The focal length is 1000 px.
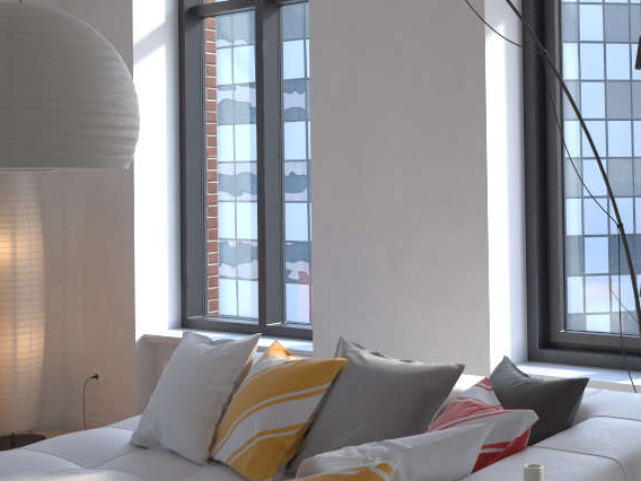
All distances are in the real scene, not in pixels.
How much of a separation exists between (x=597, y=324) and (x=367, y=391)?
1.58 metres

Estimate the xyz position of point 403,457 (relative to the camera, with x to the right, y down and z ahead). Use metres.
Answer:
(0.19, 0.49, 2.31)

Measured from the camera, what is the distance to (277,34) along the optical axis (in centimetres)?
563

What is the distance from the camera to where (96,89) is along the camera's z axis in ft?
8.16

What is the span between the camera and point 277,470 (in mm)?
3448

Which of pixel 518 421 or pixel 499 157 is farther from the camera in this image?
pixel 499 157

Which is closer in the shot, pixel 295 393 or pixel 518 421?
pixel 518 421

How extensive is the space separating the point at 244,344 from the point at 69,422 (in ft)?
8.94

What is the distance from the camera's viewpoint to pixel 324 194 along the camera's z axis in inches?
192

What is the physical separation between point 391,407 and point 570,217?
1680mm

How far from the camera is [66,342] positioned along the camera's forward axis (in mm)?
6205

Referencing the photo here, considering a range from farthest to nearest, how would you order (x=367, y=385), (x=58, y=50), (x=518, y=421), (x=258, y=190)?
(x=258, y=190)
(x=367, y=385)
(x=518, y=421)
(x=58, y=50)

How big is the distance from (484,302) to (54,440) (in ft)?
6.02

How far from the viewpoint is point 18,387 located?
5721 millimetres

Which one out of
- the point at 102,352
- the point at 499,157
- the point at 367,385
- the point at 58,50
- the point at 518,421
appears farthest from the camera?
the point at 102,352

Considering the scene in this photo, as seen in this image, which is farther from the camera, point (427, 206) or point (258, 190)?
point (258, 190)

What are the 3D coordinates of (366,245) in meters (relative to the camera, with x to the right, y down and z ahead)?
(0.22, 0.02, 4.73)

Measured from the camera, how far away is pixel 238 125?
5.87 metres

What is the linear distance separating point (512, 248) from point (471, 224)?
26 cm

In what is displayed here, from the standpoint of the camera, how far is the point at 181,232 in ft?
19.8

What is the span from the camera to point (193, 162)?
6.03 metres

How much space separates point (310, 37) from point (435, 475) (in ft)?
9.85

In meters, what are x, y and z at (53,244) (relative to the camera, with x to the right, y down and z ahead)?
(-1.59, 0.02, 6.19)
